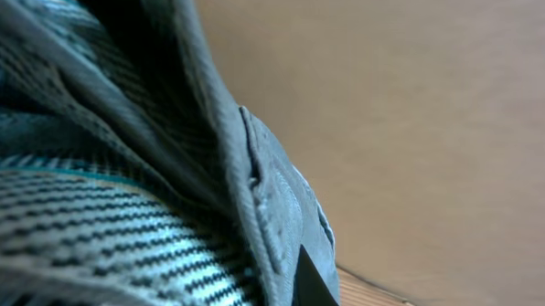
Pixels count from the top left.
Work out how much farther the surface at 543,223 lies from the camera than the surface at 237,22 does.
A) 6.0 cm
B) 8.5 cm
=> B
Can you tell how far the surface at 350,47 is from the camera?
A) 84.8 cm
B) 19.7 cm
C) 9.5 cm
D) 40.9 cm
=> B
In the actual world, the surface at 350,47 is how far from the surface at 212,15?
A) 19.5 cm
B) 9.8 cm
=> B
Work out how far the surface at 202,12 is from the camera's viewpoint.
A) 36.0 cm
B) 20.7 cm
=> B
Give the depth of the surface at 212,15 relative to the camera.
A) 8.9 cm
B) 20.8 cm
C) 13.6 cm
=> B
